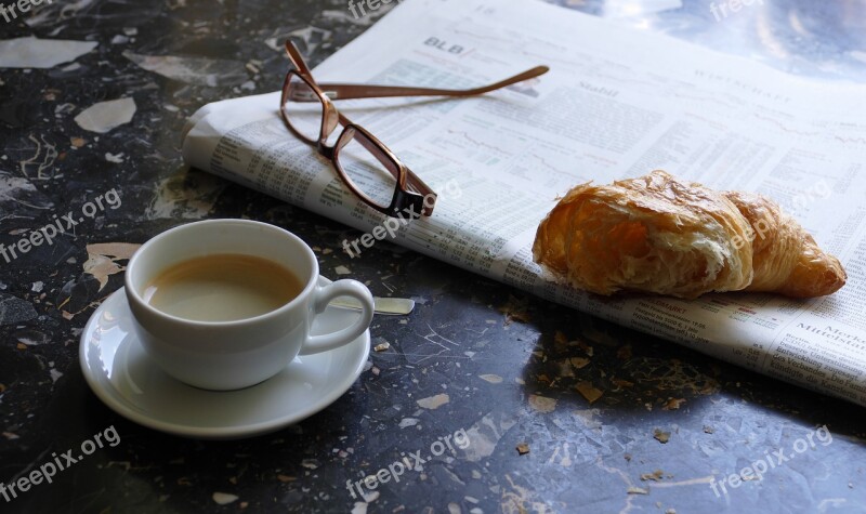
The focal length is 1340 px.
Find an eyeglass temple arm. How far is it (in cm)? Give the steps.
Location: (419, 92)
Opposite edges: (322, 90), (549, 68)
Size in pixels = sqrt((549 - 322)^2 + (90 - 68)^2) = 228 px
Physical size ≈ 14.2 cm
Distance = focal length * physical size / size in pixels = 1340 * 14.2 / 228 = 83.5 cm
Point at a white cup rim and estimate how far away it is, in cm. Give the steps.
Location: (227, 323)
Opposite edges: (123, 277), (318, 273)
Size in pixels = sqrt((318 - 123)^2 + (277 - 273)^2) = 195 px
Physical size ≈ 8.4 cm
Distance = focal length * physical size / size in pixels = 1340 * 8.4 / 195 = 57.7 cm
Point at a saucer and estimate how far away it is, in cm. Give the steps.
Location: (211, 407)
Opposite edges: (83, 372), (350, 385)
Size in pixels = sqrt((350 - 83)^2 + (385 - 372)^2) = 267 px
Physical size ≈ 11.8 cm
Distance = focal length * physical size / size in pixels = 1340 * 11.8 / 267 = 59.2 cm
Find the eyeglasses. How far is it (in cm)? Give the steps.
Location: (357, 141)
Opposite edges: (281, 102), (435, 195)
Size in pixels = sqrt((435 - 281)^2 + (195 - 102)^2) = 180 px
Physical size ≈ 10.4 cm
Distance = focal length * physical size / size in pixels = 1340 * 10.4 / 180 = 77.4 cm
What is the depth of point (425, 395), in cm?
62.2
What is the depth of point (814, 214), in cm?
74.9
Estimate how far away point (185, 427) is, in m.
0.567
